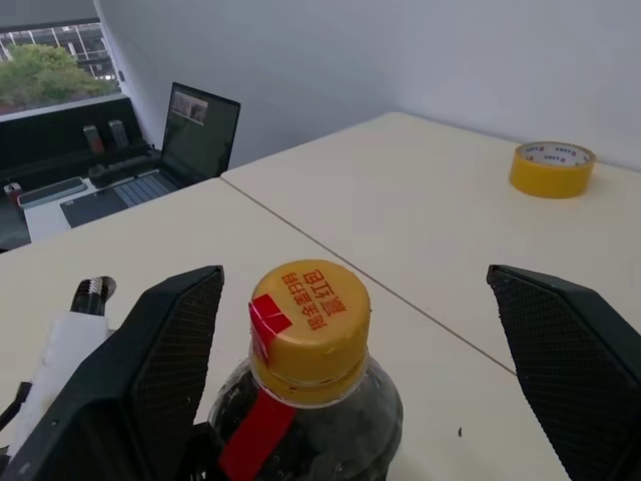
the yellow-orange cap @ [309, 323] z-depth: 87mm
depth reading for the spot at [446, 331]: 307mm
foreground pick, the spot at [37, 384] vs the spot at [608, 365]: The spot at [608, 365]
lens-to-spot at [399, 319] distance: 323mm
the spot at [502, 129] to the spot at [532, 321] depth separation: 530mm
